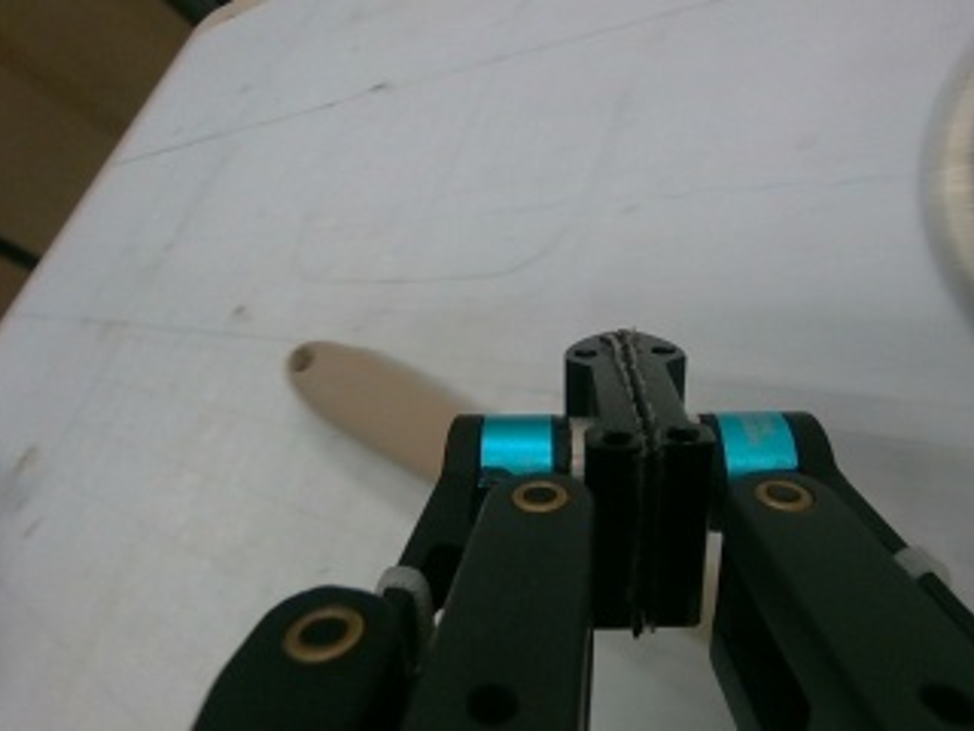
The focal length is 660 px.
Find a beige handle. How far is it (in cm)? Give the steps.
Location: (378, 400)
Edge pixels: (354, 433), (396, 363)
Apparent span = √((396 − 354)² + (433 − 363)²) = 82 px
Real span ≈ 2.4 cm
Distance from the camera = focal length × real span / apparent span = 660 × 2.4 / 82 = 19.3 cm
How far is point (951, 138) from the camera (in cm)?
13.4
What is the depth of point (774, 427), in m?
0.079
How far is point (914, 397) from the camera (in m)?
0.119
